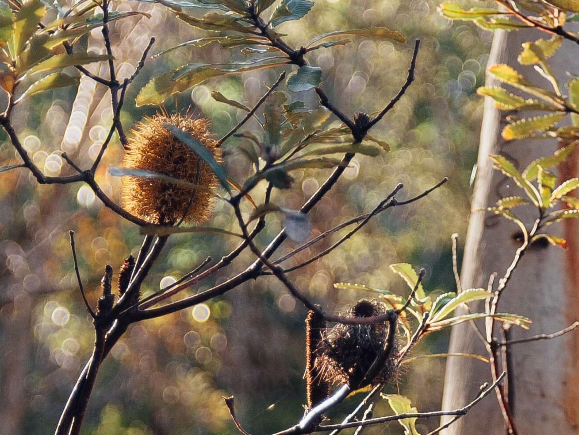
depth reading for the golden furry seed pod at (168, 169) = 4.3 ft
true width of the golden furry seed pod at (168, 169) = 0.2 ft
